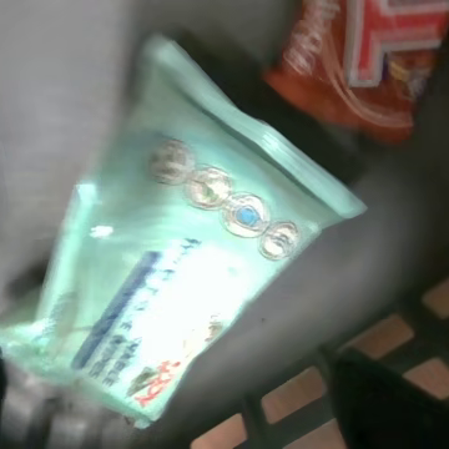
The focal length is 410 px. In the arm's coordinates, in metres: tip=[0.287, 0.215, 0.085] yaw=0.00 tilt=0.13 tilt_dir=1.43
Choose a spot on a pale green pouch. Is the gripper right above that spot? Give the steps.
Pale green pouch: pixel (175, 251)
Where the gripper would land: (160, 285)
Error right in the picture ≈ 0.005 m
Error up in the picture ≈ 0.012 m
Picture right, in the arm's axes = (cos(yaw), sin(yaw)) = (cos(0.00), sin(0.00)) = (1.000, 0.000)
Picture up, in the arm's axes = (-sin(yaw), cos(yaw)) = (0.000, 1.000)
Move = error right × picture right + error up × picture up = 0.005 × (1.000, 0.000) + 0.012 × (0.000, 1.000) = (0.005, 0.012) m
Goal = tip + move = (0.287, 0.215) + (0.005, 0.012) = (0.292, 0.227) m
Distance to move = √(0.005² + 0.012²) = 0.013 m
Lined up (within 0.02 m)? 0.013 < 0.02, so yes
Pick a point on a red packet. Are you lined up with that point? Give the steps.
Red packet: pixel (362, 51)
Where the gripper would land: (160, 285)
Error right in the picture ≈ 0.060 m
Error up in the picture ≈ 0.074 m
Picture right, in the arm's axes = (cos(yaw), sin(yaw)) = (cos(0.00), sin(0.00)) = (1.000, 0.000)
Picture up, in the arm's axes = (-sin(yaw), cos(yaw)) = (0.000, 1.000)
Move = error right × picture right + error up × picture up = 0.060 × (1.000, 0.000) + 0.074 × (0.000, 1.000) = (0.060, 0.074) m
Goal = tip + move = (0.287, 0.215) + (0.060, 0.074) = (0.347, 0.289) m
Distance to move = √(0.060² + 0.074²) = 0.095 m
Lined up (within 0.02 m)? 0.095 ≥ 0.02, so no
